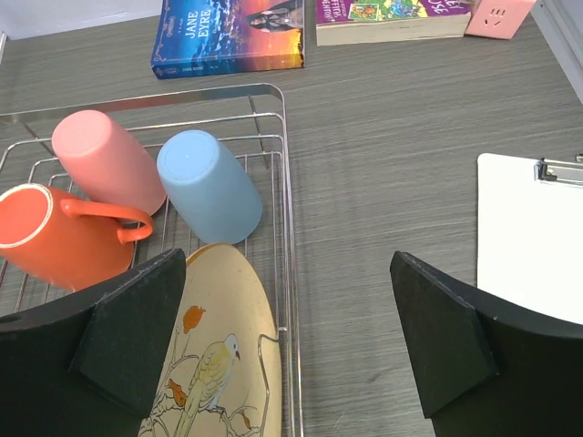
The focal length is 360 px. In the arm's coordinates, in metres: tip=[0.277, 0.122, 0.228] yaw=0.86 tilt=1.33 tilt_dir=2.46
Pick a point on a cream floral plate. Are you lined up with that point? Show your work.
Cream floral plate: at (213, 393)
Where the gripper would land if lowered straight down: (322, 333)
Offset right in the picture ≈ -0.066 m
Offset up in the picture ≈ -0.052 m
Picture right, in the arm's axes = (cos(yaw), sin(yaw)) = (cos(0.86), sin(0.86)) = (0.652, 0.758)
Picture up, in the arm's axes = (-sin(yaw), cos(yaw)) = (-0.758, 0.652)
Move = offset right × picture right + offset up × picture up = -0.066 × (0.652, 0.758) + (-0.052) × (-0.758, 0.652) = (-0.004, -0.084) m
Target = tip + move = (0.277, 0.122) + (-0.004, -0.084) = (0.273, 0.038) m
Length of the move = √((-0.004)² + (-0.084)²) = 0.084 m
Lined up (within 0.02 m)? 0.084 ≥ 0.02, so no
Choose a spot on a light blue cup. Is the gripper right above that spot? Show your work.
Light blue cup: at (213, 195)
Where the gripper would land if lowered straight down: (322, 333)
Offset right in the picture ≈ -0.080 m
Offset up in the picture ≈ 0.097 m
Picture right, in the arm's axes = (cos(yaw), sin(yaw)) = (cos(0.86), sin(0.86)) = (0.652, 0.758)
Picture up, in the arm's axes = (-sin(yaw), cos(yaw)) = (-0.758, 0.652)
Move = offset right × picture right + offset up × picture up = -0.080 × (0.652, 0.758) + 0.097 × (-0.758, 0.652) = (-0.126, 0.003) m
Target = tip + move = (0.277, 0.122) + (-0.126, 0.003) = (0.151, 0.125) m
Length of the move = √((-0.126)² + 0.003²) = 0.126 m
Lined up (within 0.02 m)? 0.126 ≥ 0.02, so no
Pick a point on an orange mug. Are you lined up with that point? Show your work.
Orange mug: at (64, 238)
Where the gripper would land if lowered straight down: (322, 333)
Offset right in the picture ≈ -0.191 m
Offset up in the picture ≈ 0.056 m
Picture right, in the arm's axes = (cos(yaw), sin(yaw)) = (cos(0.86), sin(0.86)) = (0.652, 0.758)
Picture up, in the arm's axes = (-sin(yaw), cos(yaw)) = (-0.758, 0.652)
Move = offset right × picture right + offset up × picture up = -0.191 × (0.652, 0.758) + 0.056 × (-0.758, 0.652) = (-0.167, -0.108) m
Target = tip + move = (0.277, 0.122) + (-0.167, -0.108) = (0.110, 0.014) m
Length of the move = √((-0.167)² + (-0.108)²) = 0.199 m
Lined up (within 0.02 m)? 0.199 ≥ 0.02, so no
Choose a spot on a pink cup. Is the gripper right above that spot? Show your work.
Pink cup: at (102, 157)
Where the gripper would land if lowered straight down: (322, 333)
Offset right in the picture ≈ -0.173 m
Offset up in the picture ≈ 0.129 m
Picture right, in the arm's axes = (cos(yaw), sin(yaw)) = (cos(0.86), sin(0.86)) = (0.652, 0.758)
Picture up, in the arm's axes = (-sin(yaw), cos(yaw)) = (-0.758, 0.652)
Move = offset right × picture right + offset up × picture up = -0.173 × (0.652, 0.758) + 0.129 × (-0.758, 0.652) = (-0.211, -0.047) m
Target = tip + move = (0.277, 0.122) + (-0.211, -0.047) = (0.066, 0.075) m
Length of the move = √((-0.211)² + (-0.047)²) = 0.216 m
Lined up (within 0.02 m)? 0.216 ≥ 0.02, so no
